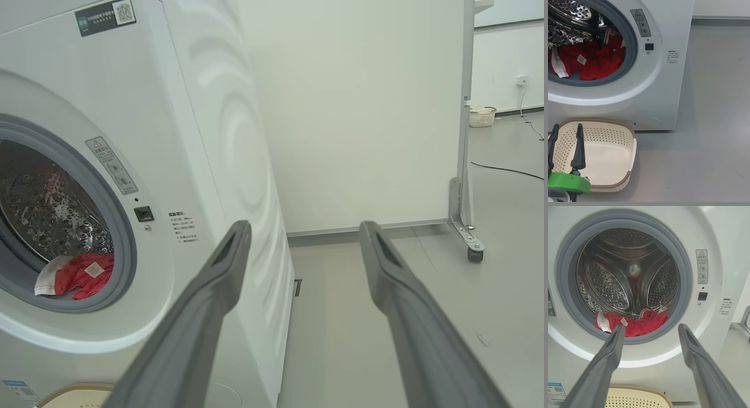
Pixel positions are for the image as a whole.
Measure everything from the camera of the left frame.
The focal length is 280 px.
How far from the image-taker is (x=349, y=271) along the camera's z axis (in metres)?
0.926

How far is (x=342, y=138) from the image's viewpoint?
0.934m

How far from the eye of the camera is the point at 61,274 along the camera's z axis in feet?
1.772

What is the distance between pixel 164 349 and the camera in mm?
60

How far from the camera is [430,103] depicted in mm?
847

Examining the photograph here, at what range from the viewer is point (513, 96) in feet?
9.241

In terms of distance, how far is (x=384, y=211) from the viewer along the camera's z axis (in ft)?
3.272

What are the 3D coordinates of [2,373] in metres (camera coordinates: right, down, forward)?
(-0.575, 0.359, 0.580)

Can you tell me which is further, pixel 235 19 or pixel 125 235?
pixel 235 19

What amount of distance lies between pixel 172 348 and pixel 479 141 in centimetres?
283.7

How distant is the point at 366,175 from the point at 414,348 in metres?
0.964

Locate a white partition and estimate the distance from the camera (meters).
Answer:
(362, 112), 0.895 meters

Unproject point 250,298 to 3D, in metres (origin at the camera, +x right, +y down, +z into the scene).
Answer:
(-0.035, 0.161, 0.468)

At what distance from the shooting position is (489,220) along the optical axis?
3.379ft

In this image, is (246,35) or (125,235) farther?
(246,35)

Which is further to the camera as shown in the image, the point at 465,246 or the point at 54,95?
the point at 465,246

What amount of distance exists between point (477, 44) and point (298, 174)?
305.4 centimetres

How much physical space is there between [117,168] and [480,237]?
1129 millimetres
